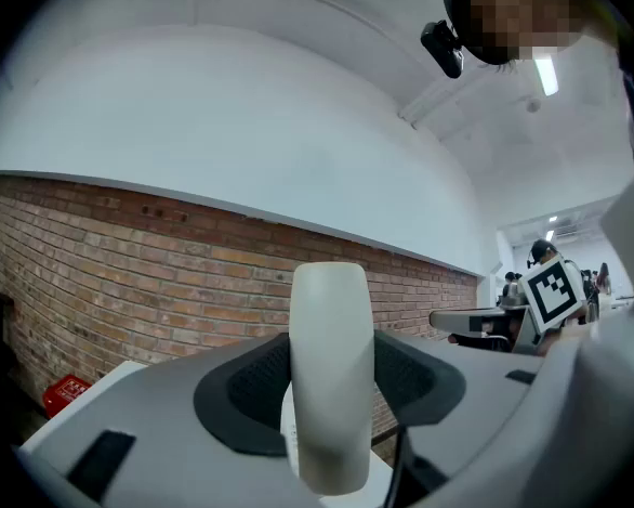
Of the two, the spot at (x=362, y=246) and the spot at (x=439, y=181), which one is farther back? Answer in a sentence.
Of the spot at (x=362, y=246) and the spot at (x=439, y=181), the one sitting further away is the spot at (x=439, y=181).
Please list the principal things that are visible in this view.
The view shows an upright white rounded object, dark gripper fingers, a black-and-white square marker, a red object, a wall and part of a person's head.
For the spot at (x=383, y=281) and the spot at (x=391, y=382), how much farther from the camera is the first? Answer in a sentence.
The extra depth of the spot at (x=383, y=281) over the spot at (x=391, y=382) is 33.9 inches.
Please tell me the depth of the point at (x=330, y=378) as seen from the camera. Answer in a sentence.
Relative to the camera, the point at (x=330, y=378) sits at a depth of 2.9 inches.
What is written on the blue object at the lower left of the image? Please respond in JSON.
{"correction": "The object at the lower left is red, not blue.", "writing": "not legible"}
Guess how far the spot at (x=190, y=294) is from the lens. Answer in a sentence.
In camera coordinates, the spot at (x=190, y=294) has a depth of 21.3 inches.
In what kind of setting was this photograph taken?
It was taken indoors, in a room with a brick lower wall and a white upper wall.
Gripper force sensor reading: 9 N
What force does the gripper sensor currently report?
9 N
